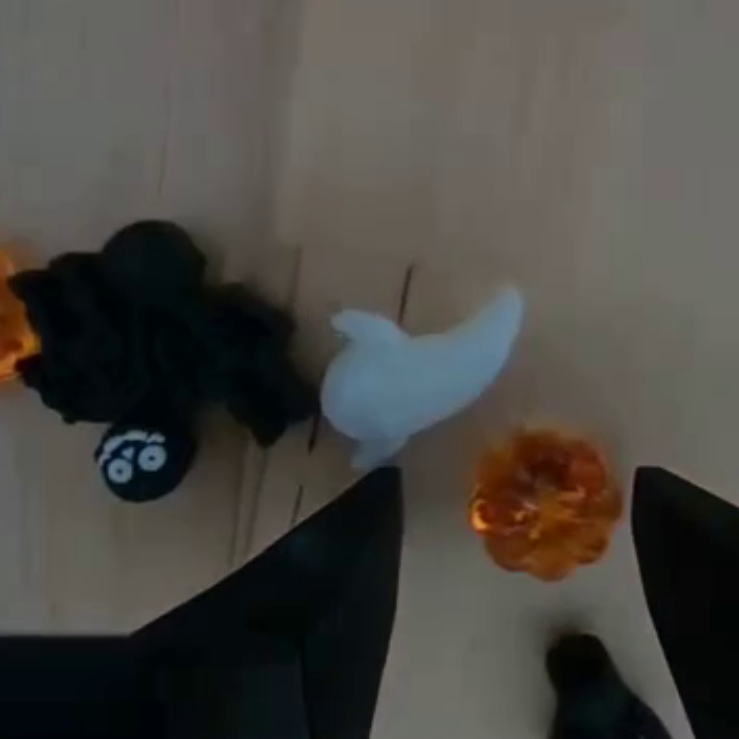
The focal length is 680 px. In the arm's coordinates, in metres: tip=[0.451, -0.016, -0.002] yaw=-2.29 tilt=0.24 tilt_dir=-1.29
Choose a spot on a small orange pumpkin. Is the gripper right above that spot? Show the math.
Small orange pumpkin: pixel (545, 502)
Going straight down, the gripper lands at: (511, 493)
Offset right in the picture ~ 0.004 m
Offset up in the picture ~ 0.001 m
Picture right, in the arm's axes = (cos(yaw), sin(yaw)) = (cos(-2.29), sin(-2.29)) = (-0.659, -0.752)
Picture up, in the arm's axes = (-sin(yaw), cos(yaw)) = (0.752, -0.659)
Move = offset right * picture right + offset up * picture up = 0.004 * (-0.659, -0.752) + 0.001 * (0.752, -0.659) = (-0.002, -0.004) m
Target = tip + move = (0.451, -0.016) + (-0.002, -0.004) = (0.449, -0.020) m
Distance to move = sqrt((-0.002)**2 + (-0.004)**2) = 0.004 m
Lined up (within 0.02 m)? 0.004 < 0.02, so yes
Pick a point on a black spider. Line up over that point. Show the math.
Black spider: pixel (153, 345)
Going straight down, the gripper lands at: (511, 493)
Offset right in the picture ~ -0.051 m
Offset up in the picture ~ 0.026 m
Picture right, in the arm's axes = (cos(yaw), sin(yaw)) = (cos(-2.29), sin(-2.29)) = (-0.659, -0.752)
Picture up, in the arm's axes = (-sin(yaw), cos(yaw)) = (0.752, -0.659)
Move = offset right * picture right + offset up * picture up = -0.051 * (-0.659, -0.752) + 0.026 * (0.752, -0.659) = (0.053, 0.021) m
Target = tip + move = (0.451, -0.016) + (0.053, 0.021) = (0.504, 0.005) m
Distance to move = sqrt(0.053**2 + 0.021**2) = 0.057 m
Lined up to begin with (within 0.02 m)? 0.057 >= 0.02, so no
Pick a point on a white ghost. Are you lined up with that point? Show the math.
White ghost: pixel (412, 376)
Going straight down, the gripper lands at: (511, 493)
Offset right in the picture ~ -0.016 m
Offset up in the picture ~ 0.019 m
Picture right, in the arm's axes = (cos(yaw), sin(yaw)) = (cos(-2.29), sin(-2.29)) = (-0.659, -0.752)
Picture up, in the arm's axes = (-sin(yaw), cos(yaw)) = (0.752, -0.659)
Move = offset right * picture right + offset up * picture up = -0.016 * (-0.659, -0.752) + 0.019 * (0.752, -0.659) = (0.025, 0.000) m
Target = tip + move = (0.451, -0.016) + (0.025, 0.000) = (0.476, -0.016) m
Distance to move = sqrt(0.025**2 + 0.000**2) = 0.025 m
Lined up (within 0.02 m)? 0.025 >= 0.02, so no
